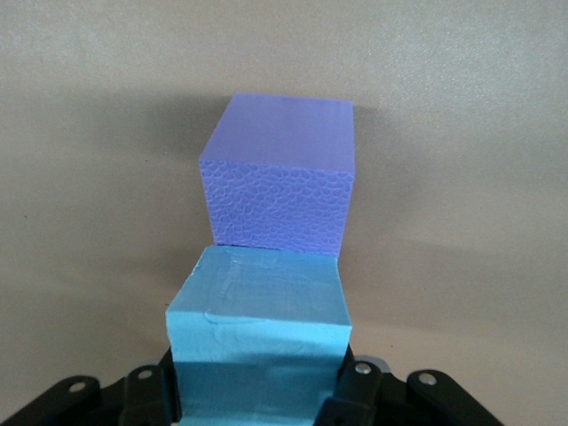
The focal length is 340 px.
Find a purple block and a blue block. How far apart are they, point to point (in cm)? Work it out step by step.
Purple block: at (279, 183), depth ≈ 12.7 cm
Blue block: at (257, 325), depth ≈ 10.9 cm
Offset across the image ≈ 4.7 cm
Depth offset = 12.7 - 10.9 = 1.8 cm
Total distance = sqrt(offset across the image^2 + depth offset^2) = sqrt(4.7^2 + 1.8^2) = 5.0 cm
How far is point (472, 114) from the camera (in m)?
0.19
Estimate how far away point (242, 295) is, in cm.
11.8
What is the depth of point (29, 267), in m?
0.26
